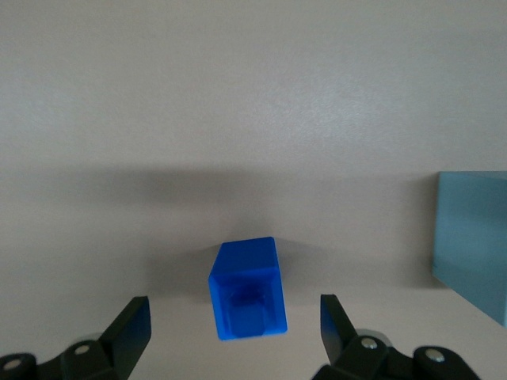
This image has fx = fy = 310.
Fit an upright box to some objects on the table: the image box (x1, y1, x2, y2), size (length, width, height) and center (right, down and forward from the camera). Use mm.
blue block: [208, 238, 288, 340]; [44, 43, 72]; [-3, 64, 217] mm

